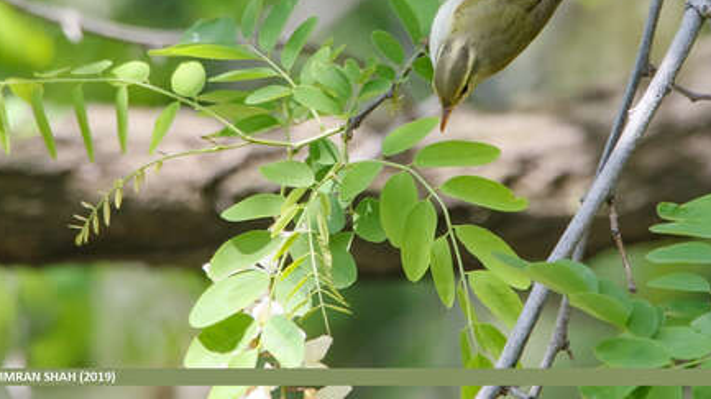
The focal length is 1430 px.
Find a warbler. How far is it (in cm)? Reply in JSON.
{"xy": [499, 18], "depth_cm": 65.9}
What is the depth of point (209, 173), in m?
0.87
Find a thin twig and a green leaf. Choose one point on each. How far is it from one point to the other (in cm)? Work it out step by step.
Thin twig: pixel (646, 35), depth ≈ 55.9 cm
Green leaf: pixel (207, 51), depth ≈ 53.7 cm
Offset across the image ≈ 16.8 cm
Depth offset = 55.9 − 53.7 = 2.2 cm
Straight-line distance = √(offset across the image² + depth offset²) = √(16.8² + 2.2²) = 16.9 cm
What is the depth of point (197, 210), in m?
0.88
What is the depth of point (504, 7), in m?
0.66
